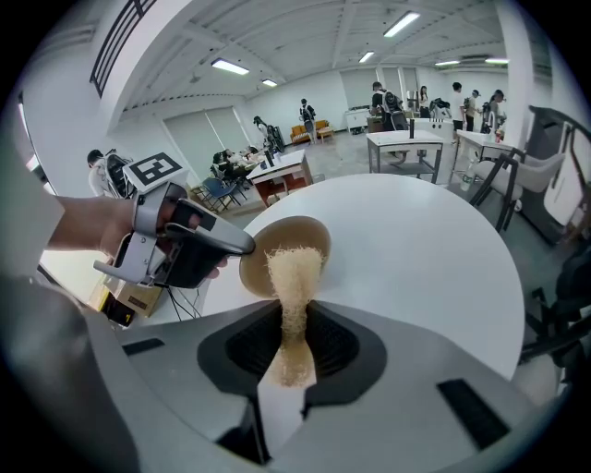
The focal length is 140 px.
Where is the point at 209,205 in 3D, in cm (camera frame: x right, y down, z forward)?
(-198.7, -67.4, 288.8)

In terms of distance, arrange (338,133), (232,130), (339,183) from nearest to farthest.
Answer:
(339,183) → (232,130) → (338,133)

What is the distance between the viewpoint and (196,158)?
274.5cm

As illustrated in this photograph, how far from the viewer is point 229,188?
2608mm

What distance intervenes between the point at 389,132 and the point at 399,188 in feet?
4.85

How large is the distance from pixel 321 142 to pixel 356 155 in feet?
7.00

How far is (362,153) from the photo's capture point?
2.72m

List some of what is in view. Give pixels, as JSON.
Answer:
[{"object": "brush", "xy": [292, 272]}, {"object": "tilted bowl", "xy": [260, 271]}]

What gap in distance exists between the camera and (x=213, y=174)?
9.714 ft

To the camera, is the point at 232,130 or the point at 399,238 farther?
the point at 232,130

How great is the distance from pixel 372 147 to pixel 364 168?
50.48 inches

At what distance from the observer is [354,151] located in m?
2.94

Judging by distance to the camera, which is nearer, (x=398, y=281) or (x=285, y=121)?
(x=398, y=281)

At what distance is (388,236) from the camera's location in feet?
0.61

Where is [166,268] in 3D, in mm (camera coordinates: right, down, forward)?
(-155, 40, 130)

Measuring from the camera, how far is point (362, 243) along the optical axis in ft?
0.65

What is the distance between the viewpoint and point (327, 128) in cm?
404.9

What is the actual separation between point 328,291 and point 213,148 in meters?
4.70
